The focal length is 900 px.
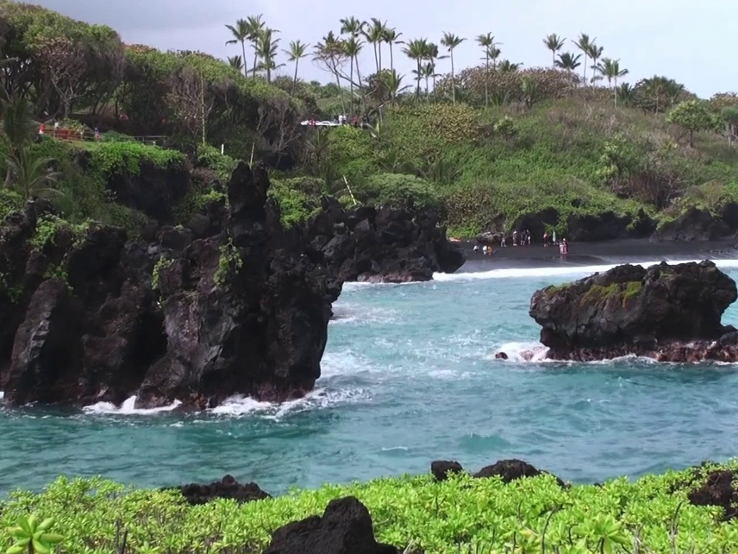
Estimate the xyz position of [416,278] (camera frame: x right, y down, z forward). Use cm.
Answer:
(274, 7, 5115)

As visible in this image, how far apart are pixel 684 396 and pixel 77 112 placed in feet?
180

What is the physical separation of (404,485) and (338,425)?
8551mm

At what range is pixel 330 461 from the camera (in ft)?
61.6

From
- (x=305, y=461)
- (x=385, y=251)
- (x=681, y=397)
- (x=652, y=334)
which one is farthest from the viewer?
(x=385, y=251)

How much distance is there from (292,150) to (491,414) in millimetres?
54191

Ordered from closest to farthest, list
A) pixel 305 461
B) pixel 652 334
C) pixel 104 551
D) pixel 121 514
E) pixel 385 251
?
pixel 104 551 < pixel 121 514 < pixel 305 461 < pixel 652 334 < pixel 385 251

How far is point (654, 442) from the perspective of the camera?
19.6 metres

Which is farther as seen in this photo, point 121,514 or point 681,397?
point 681,397

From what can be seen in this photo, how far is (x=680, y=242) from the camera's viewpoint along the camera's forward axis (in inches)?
2686

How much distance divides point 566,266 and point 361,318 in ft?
76.1

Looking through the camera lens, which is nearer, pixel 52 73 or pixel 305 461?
pixel 305 461

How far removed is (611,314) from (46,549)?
25336 millimetres

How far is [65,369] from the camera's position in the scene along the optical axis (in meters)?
24.1

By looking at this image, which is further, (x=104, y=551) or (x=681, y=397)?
(x=681, y=397)

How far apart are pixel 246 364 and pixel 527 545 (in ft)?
56.5

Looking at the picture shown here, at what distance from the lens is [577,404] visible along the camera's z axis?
22949mm

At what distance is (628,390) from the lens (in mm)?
24283

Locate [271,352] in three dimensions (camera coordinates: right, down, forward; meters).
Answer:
(-2.58, 1.99, 23.85)

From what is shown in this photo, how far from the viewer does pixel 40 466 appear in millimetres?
18518

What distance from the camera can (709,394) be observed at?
2339 centimetres

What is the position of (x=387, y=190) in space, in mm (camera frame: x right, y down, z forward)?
(1503, -6951, 72001)

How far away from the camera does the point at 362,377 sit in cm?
2692
